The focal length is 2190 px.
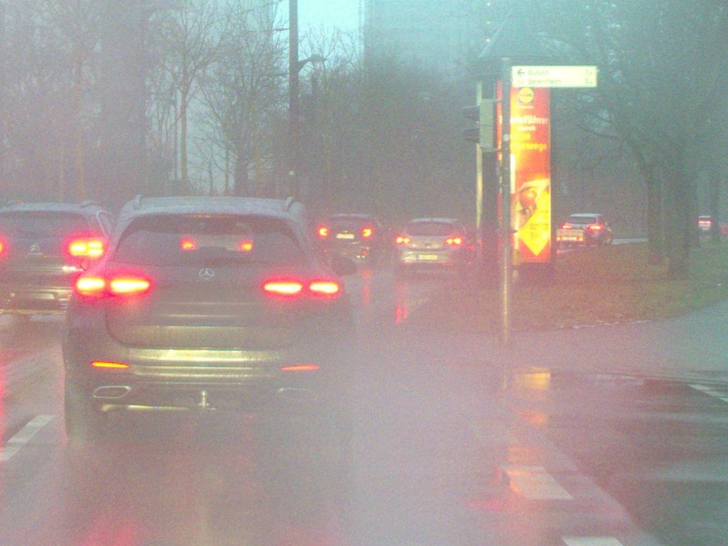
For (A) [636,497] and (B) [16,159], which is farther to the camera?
(A) [636,497]

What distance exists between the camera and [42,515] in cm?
1291

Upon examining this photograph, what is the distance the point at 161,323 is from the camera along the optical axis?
13.0 meters

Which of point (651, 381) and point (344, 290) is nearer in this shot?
point (344, 290)

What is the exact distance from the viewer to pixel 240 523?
512 inches

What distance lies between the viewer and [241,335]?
13009mm

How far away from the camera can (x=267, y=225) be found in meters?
13.0

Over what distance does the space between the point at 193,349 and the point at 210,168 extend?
1075 millimetres

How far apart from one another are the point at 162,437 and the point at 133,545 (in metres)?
0.66

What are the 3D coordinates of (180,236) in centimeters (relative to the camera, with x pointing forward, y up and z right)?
(1297, 22, -109)

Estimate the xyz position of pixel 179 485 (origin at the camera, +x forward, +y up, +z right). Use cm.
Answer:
(1293, -125, -109)

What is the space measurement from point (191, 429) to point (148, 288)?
873 millimetres

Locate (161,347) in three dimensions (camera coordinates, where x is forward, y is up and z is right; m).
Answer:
(13.03, -0.44, -1.21)

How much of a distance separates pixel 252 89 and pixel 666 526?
46.5 ft

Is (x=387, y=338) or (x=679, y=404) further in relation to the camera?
(x=679, y=404)

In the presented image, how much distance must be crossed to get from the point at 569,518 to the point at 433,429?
13.5 metres

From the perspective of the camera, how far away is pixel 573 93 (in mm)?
26213

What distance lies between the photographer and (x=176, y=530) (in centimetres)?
1296

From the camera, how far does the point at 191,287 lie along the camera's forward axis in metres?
13.0

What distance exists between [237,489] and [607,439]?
13.7 meters

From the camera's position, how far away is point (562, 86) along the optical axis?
26.2 m
